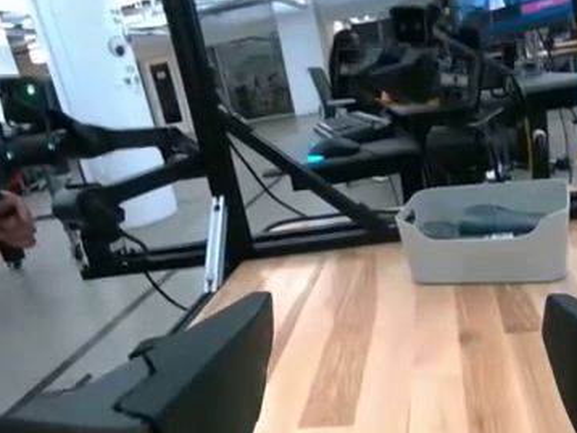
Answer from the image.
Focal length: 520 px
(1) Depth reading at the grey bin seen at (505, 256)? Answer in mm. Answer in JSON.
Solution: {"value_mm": 589}
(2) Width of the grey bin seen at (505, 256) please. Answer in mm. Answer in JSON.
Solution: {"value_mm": 183}
